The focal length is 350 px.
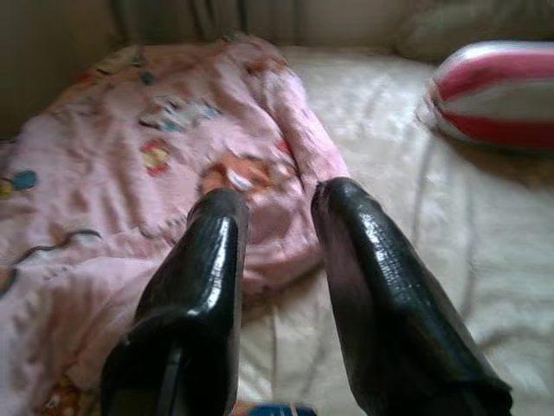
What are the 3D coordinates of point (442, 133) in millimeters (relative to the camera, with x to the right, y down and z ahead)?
(367, -153, 756)

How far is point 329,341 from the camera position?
393 mm

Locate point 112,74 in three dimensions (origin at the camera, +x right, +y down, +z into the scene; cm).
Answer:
(-45.4, -35.5, 95.5)

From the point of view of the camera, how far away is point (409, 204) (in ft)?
1.89

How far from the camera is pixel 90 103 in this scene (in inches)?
31.87

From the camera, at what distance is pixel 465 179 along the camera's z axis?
24.95 inches

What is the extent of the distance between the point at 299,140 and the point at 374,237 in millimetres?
593

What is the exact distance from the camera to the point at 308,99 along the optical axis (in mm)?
897

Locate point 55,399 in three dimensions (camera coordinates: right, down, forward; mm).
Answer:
(-210, 187, 327)

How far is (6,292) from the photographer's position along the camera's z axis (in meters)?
0.36

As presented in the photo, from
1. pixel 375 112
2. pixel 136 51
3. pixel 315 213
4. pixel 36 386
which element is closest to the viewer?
pixel 315 213

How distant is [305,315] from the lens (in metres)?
0.42

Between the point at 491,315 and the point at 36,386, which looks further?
the point at 491,315

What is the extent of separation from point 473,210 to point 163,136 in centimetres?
59.9

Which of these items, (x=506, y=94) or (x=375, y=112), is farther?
(x=375, y=112)

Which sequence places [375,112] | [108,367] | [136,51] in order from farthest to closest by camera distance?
[136,51] → [375,112] → [108,367]

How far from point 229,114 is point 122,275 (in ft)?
1.72

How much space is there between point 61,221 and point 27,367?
0.801 ft

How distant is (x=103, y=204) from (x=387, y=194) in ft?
1.54

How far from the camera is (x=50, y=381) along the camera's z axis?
333 millimetres

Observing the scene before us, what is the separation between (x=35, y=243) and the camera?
1.574 feet

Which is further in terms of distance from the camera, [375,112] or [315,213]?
[375,112]

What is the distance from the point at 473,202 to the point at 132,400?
25.10 inches
